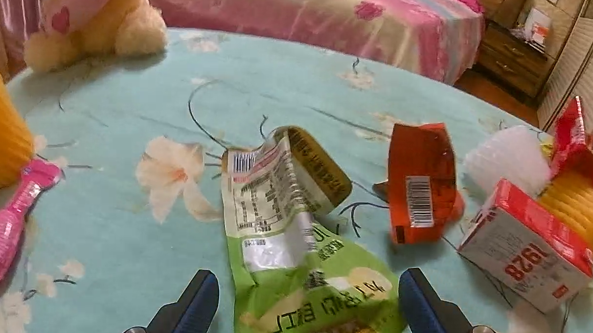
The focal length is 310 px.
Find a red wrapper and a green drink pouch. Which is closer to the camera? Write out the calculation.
Red wrapper: pixel (421, 185), depth ≈ 16.5 cm
Green drink pouch: pixel (304, 266), depth ≈ 12.1 cm
Comparison: 12.1 < 16.5
Closer to the camera: green drink pouch
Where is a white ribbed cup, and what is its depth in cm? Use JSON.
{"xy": [504, 154], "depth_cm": 19.1}
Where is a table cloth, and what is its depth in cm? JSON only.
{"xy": [108, 232], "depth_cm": 14.1}
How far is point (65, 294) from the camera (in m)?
0.11
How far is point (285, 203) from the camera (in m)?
0.14
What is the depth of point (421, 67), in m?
0.65
